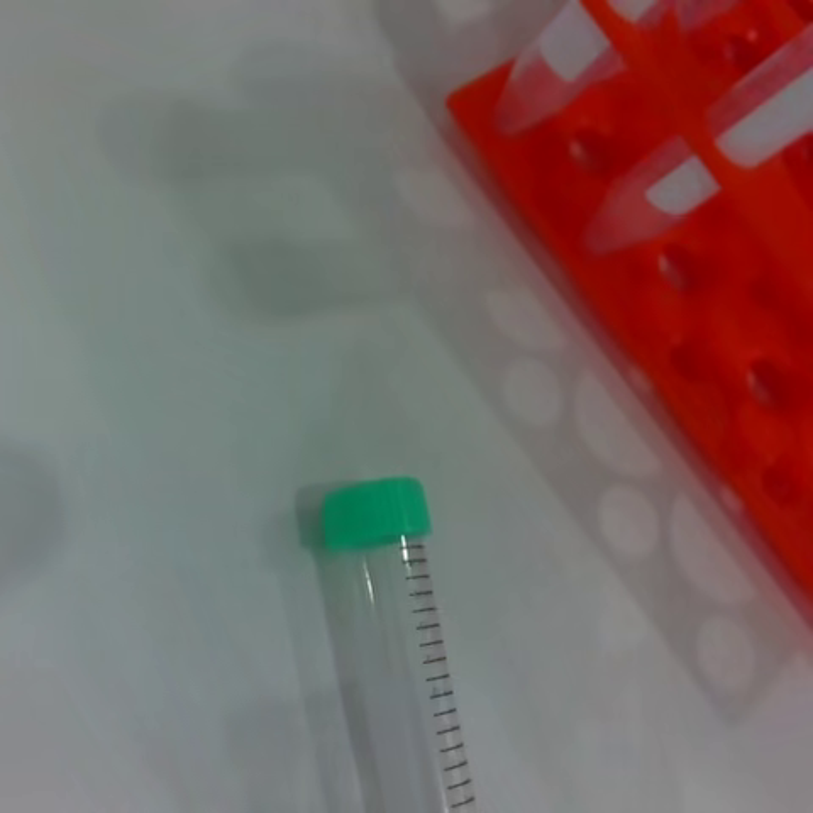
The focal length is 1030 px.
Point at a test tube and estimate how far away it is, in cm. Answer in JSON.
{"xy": [378, 576], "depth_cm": 19.5}
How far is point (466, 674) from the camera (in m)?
0.201
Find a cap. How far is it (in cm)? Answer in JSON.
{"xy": [366, 515], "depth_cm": 18.8}
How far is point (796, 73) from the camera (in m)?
0.183
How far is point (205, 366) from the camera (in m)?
0.201
